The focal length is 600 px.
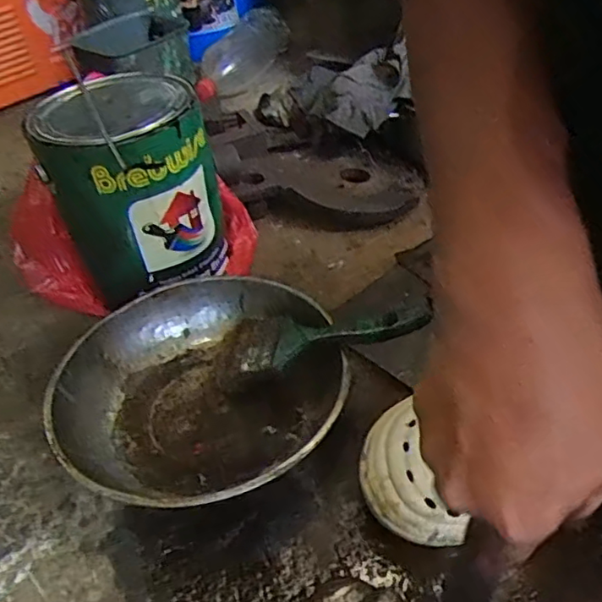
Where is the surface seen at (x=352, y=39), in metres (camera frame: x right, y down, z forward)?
(0.103, -0.517, 1.191)

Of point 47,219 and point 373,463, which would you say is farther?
point 47,219

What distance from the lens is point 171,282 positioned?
64.9 cm

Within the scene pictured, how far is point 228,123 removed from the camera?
0.921 m

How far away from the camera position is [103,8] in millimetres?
1068

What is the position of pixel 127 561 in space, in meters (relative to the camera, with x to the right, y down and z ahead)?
(-0.132, 0.198, 0.457)

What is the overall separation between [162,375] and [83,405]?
0.080 m

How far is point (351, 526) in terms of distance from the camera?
45.8 centimetres

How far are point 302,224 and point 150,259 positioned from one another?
0.233 meters

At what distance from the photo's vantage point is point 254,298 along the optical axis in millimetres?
594

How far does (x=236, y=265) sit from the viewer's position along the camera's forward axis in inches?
27.80

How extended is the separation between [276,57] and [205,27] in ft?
0.669

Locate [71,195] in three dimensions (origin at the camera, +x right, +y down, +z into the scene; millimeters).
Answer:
(-225, -103, 592)

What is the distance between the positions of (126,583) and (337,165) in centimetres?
57.9

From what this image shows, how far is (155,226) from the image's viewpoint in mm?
597

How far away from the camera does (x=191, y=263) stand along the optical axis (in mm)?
644

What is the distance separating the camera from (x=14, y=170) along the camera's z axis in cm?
101.0

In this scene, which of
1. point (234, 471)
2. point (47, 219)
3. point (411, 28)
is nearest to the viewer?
point (411, 28)

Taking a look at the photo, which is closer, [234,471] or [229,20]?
[234,471]

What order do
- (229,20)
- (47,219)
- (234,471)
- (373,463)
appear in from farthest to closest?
(229,20) > (47,219) > (234,471) > (373,463)

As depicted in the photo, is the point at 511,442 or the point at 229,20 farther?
the point at 229,20

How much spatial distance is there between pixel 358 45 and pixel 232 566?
41.37 inches
